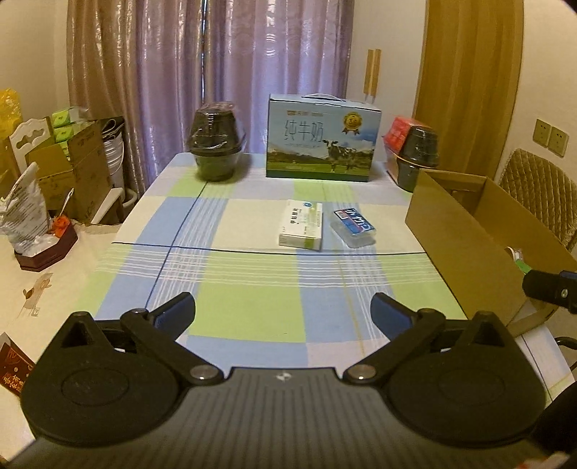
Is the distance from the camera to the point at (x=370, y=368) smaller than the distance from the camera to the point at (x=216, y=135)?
Yes
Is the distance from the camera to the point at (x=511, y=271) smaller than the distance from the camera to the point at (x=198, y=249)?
Yes
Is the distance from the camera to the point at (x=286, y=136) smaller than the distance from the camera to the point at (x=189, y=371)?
No
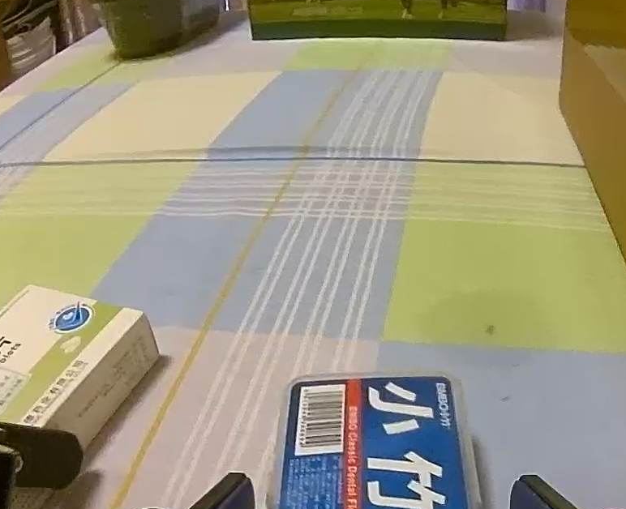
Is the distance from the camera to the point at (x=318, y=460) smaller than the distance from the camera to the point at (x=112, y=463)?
Yes
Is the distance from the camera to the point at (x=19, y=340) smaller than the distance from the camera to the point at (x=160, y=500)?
No
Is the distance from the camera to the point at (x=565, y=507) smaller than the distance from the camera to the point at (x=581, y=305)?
Yes
